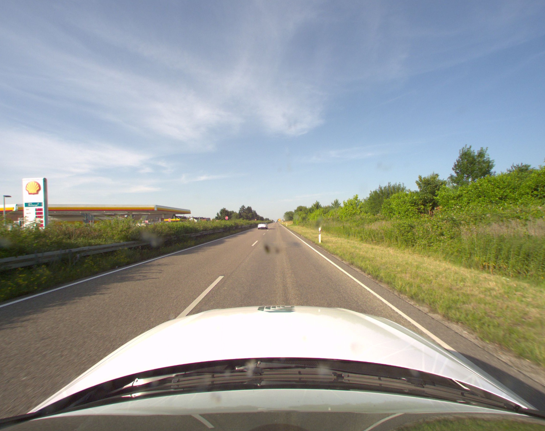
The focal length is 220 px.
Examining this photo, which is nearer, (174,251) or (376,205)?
(174,251)

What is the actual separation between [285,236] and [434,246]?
13.5m

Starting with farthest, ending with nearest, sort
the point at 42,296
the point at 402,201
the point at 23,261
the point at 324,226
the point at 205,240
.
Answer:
the point at 324,226, the point at 402,201, the point at 205,240, the point at 23,261, the point at 42,296

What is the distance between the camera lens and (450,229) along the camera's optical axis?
447 inches

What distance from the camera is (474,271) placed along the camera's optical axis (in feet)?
23.2

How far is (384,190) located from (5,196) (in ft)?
148

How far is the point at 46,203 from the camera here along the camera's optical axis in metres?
23.3

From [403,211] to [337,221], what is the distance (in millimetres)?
12972

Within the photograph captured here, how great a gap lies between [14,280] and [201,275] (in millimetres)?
3909

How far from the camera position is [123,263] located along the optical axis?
8208 mm

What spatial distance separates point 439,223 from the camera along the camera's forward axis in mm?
13443

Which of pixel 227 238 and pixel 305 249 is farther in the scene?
pixel 227 238

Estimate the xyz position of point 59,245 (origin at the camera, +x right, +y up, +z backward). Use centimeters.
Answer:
(-627, -89, -661)

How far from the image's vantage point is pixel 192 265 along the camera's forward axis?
7943 mm

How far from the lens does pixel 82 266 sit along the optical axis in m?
6.84

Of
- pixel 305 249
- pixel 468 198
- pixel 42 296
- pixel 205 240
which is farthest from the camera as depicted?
pixel 468 198

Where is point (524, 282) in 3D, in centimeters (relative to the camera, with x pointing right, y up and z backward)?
(676, -179, -597)

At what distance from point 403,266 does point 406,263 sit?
31 centimetres

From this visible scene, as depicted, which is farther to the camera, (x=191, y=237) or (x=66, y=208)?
(x=66, y=208)

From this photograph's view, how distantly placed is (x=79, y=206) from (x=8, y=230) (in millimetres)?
43124

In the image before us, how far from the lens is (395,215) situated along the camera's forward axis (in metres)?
29.1

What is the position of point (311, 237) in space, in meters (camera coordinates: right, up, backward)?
(3.44, -1.93, -20.00)

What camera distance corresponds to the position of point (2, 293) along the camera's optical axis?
4.60 meters
